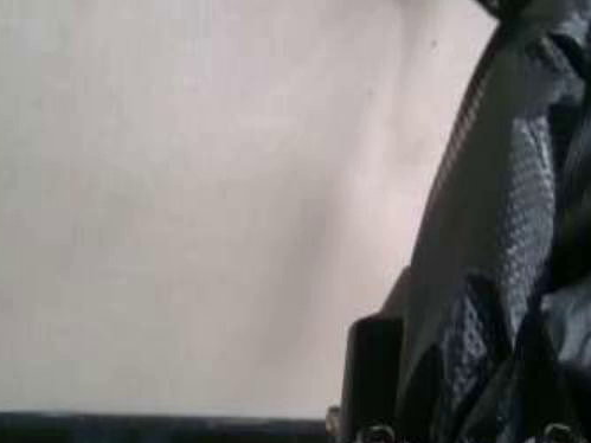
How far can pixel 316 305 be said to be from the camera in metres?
0.477

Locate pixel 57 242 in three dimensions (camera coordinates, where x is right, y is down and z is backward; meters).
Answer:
(-0.157, 0.012, -0.414)

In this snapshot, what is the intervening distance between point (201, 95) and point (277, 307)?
5.92 inches

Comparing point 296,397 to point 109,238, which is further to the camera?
point 296,397

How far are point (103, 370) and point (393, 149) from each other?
10.24 inches

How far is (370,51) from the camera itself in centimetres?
38.3

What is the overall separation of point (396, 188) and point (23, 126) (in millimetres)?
245

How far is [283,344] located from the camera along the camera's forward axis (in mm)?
493

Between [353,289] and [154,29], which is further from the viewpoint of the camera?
[353,289]

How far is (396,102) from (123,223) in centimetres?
19.6

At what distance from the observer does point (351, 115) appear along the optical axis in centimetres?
40.1

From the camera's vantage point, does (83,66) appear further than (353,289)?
No

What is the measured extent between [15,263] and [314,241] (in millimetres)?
203

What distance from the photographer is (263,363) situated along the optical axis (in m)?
0.498

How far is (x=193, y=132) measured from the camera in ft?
1.282

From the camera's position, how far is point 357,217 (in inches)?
17.39

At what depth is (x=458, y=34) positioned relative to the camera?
0.385 metres

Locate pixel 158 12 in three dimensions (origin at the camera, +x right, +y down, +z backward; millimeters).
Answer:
(-76, -88, -354)

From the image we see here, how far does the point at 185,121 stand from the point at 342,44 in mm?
107

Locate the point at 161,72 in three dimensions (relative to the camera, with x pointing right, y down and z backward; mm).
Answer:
(-78, -66, -370)

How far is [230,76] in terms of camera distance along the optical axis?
377mm
